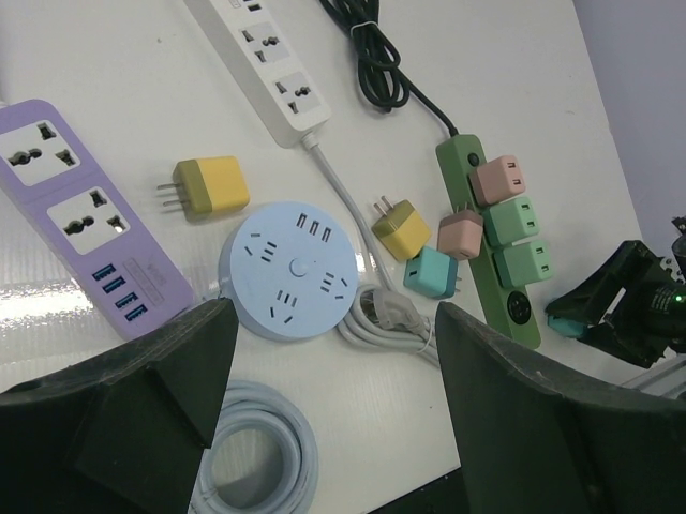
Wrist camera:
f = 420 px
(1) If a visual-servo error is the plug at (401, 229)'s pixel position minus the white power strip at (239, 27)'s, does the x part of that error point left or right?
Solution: Right
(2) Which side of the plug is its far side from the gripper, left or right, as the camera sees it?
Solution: Right
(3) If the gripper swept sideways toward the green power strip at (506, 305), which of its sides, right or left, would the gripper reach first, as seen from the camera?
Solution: Left
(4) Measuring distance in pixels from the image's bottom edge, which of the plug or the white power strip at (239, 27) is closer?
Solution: The plug
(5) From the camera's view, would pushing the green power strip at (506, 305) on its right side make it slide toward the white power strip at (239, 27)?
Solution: Yes
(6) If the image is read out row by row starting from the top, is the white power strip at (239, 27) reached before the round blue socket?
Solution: Yes
